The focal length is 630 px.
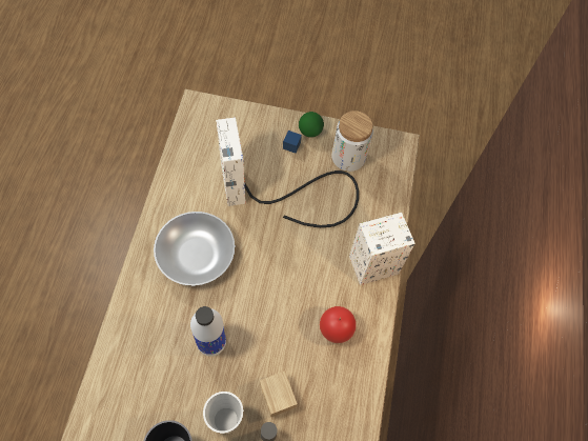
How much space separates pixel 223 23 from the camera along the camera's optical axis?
8.892 feet

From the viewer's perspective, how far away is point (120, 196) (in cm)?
232.5

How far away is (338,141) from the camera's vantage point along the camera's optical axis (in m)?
1.305

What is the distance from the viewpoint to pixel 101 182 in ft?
7.698

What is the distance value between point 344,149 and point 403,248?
27.2cm

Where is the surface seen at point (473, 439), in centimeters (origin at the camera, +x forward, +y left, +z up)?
(110.1, -31.3, -38.1)

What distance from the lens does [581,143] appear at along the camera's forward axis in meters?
0.875

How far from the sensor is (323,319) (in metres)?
1.181

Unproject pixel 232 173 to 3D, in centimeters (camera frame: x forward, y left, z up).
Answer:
(121.0, 11.7, 9.1)

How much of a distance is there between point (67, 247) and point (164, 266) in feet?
3.694

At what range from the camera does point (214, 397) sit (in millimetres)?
1076

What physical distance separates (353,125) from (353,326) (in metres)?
0.403

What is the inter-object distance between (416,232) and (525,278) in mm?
1323

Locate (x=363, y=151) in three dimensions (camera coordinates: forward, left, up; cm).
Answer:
(131.1, -14.5, 14.5)

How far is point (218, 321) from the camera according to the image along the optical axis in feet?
3.563

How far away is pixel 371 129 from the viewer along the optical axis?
4.183 ft

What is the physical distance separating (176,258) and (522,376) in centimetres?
68.4

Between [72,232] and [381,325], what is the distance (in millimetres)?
1413
